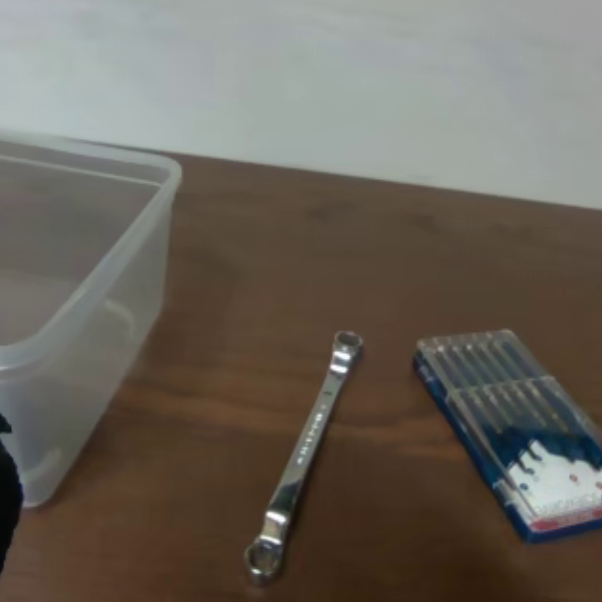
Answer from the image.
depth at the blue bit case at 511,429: 0.335 meters
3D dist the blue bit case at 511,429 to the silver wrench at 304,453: 0.114 meters
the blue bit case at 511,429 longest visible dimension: 0.134 meters
